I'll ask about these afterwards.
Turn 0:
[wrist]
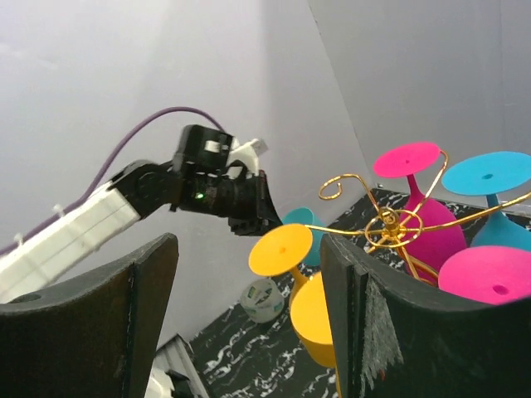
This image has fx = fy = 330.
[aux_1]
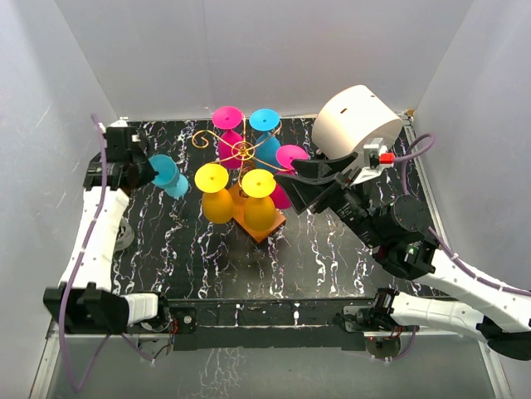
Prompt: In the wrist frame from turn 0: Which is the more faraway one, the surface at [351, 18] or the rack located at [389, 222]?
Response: surface at [351, 18]

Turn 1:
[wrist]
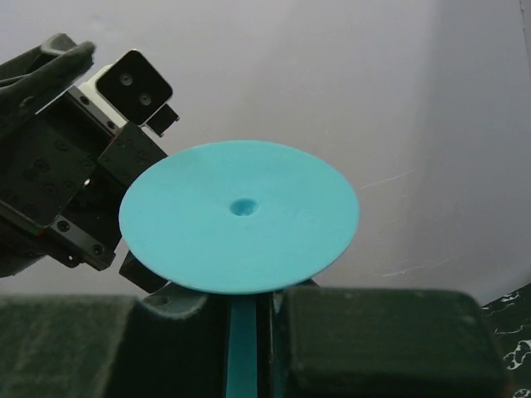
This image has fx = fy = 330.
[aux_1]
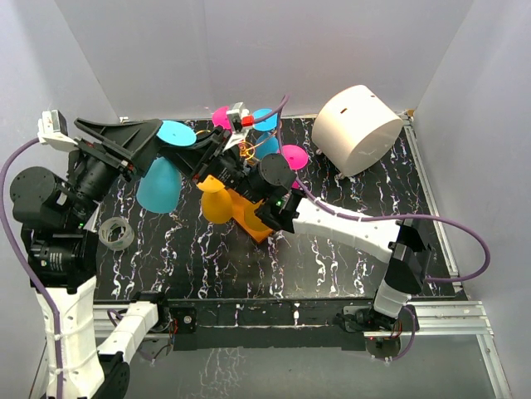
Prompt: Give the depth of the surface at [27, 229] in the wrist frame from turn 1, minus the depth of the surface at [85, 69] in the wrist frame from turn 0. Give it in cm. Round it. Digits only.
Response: -49

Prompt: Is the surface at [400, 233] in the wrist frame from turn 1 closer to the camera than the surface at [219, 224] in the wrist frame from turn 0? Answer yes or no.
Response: yes

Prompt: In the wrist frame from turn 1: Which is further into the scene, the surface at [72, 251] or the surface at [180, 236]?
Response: surface at [72, 251]

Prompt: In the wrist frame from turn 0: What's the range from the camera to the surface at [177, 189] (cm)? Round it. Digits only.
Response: 42

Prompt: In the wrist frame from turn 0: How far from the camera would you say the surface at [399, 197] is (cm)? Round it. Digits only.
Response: 92

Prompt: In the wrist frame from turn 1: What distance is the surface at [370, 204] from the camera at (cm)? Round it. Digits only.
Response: 60

